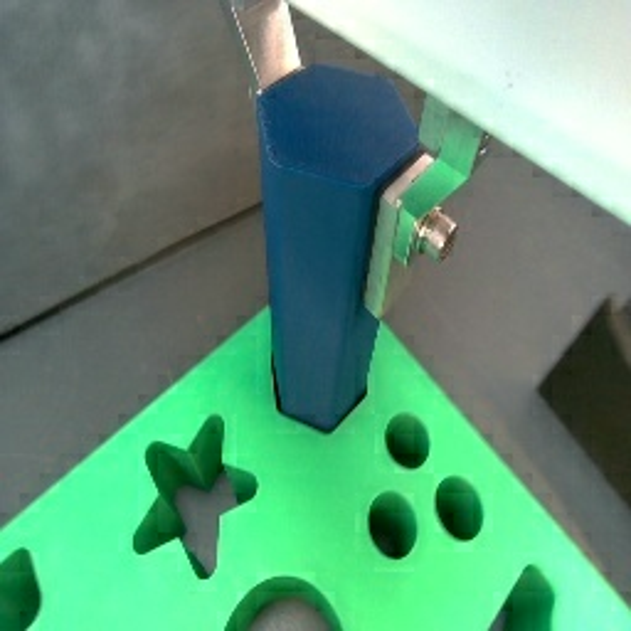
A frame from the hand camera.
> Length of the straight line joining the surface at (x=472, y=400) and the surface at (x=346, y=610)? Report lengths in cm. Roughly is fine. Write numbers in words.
fifteen centimetres
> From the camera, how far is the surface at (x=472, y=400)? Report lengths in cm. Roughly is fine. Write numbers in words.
twenty-six centimetres
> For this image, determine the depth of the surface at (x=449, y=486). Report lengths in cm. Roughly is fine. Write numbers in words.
nineteen centimetres
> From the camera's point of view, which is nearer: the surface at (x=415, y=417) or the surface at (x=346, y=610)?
the surface at (x=346, y=610)
